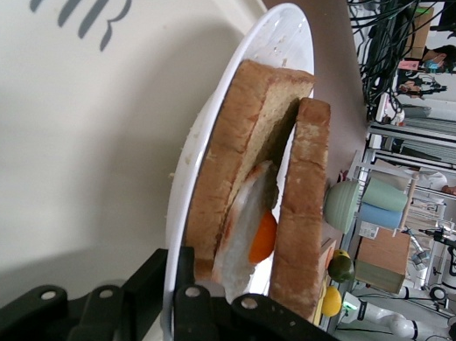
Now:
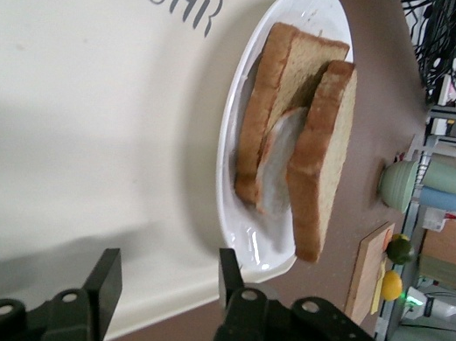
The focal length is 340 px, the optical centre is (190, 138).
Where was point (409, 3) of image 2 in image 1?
[357, 22]
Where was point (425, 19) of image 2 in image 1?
[370, 39]
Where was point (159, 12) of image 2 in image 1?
[9, 8]
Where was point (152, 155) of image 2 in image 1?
[3, 234]
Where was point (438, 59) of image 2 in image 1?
[379, 77]
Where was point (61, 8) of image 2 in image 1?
out of view
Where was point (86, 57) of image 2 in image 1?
out of view
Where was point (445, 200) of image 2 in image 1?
[382, 217]
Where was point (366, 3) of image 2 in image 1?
[318, 18]
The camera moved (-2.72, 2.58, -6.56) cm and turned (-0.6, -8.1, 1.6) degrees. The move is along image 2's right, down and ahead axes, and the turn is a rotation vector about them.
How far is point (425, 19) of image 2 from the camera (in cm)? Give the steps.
Same point in image 1: (370, 39)
Lens distortion: small
With the camera's turn undone = (370, 39) rotated by (0.6, 8.1, -1.6) degrees = (434, 20)
Shift in x = 434 - 425 = 9 px, too small to triangulate
Depth by eye ~ 83.0 cm
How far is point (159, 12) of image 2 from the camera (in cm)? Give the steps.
Same point in image 1: (9, 8)
Lens distortion: small
With the camera's turn undone = (9, 8) rotated by (0.6, 8.1, -1.6) degrees = (63, 16)
Shift in x = 63 - 159 = -96 px
Pixels from centre = 63 - 190 = -127 px
Depth = (focal length * move right - pixels from centre * move ahead) / shift = (340 * (-2.72) - (-127) * (-6.56)) / (-96) = (-924.8 - 833.12) / (-96) = -1757.92 / (-96) = 18.3 cm
